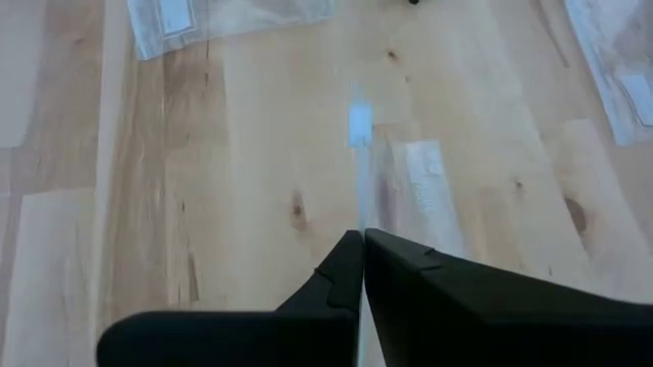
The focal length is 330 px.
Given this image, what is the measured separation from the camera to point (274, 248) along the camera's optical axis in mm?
206

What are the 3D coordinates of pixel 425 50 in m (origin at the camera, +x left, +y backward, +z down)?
(-0.077, -0.261, -0.106)

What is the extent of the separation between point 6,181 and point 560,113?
38.8 cm

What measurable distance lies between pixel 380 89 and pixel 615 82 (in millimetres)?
190

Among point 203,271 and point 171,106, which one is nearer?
point 203,271

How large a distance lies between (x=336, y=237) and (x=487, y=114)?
14.6 cm

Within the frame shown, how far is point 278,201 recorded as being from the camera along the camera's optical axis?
0.215 m

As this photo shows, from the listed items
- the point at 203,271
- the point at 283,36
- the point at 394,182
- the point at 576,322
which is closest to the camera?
the point at 576,322

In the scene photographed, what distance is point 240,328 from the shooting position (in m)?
0.036

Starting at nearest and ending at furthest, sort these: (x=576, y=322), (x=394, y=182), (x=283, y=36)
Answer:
(x=576, y=322)
(x=394, y=182)
(x=283, y=36)

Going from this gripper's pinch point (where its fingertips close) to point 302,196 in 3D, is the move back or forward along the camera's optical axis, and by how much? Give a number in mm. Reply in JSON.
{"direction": "forward", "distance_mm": 108}

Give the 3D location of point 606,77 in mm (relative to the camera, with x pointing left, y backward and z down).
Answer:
(-221, -260, -85)

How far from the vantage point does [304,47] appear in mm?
255

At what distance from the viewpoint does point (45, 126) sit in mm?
223

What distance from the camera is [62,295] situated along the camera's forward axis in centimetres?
19.0

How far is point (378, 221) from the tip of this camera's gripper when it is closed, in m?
0.108

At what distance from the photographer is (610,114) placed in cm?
25.0

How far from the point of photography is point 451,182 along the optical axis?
0.226 meters

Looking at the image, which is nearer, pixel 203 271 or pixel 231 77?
pixel 203 271

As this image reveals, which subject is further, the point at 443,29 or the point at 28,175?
the point at 443,29

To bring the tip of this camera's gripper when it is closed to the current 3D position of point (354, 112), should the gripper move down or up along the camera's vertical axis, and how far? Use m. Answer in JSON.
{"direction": "up", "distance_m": 0.070}

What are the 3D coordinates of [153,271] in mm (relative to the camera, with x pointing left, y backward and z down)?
(105, -197, 53)

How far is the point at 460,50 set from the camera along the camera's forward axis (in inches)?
10.34

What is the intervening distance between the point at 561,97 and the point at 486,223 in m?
0.125

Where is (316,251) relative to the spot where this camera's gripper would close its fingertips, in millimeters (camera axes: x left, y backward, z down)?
(18, -97, 23)

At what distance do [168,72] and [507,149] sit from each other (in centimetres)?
25.2

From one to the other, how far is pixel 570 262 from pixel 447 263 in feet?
0.648
